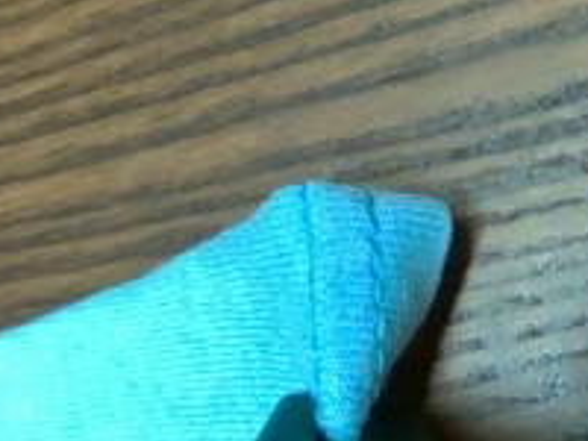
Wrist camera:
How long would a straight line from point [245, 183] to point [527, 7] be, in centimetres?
~4 centimetres
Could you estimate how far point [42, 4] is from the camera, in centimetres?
~13 centimetres
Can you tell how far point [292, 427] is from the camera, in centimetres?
~9 centimetres
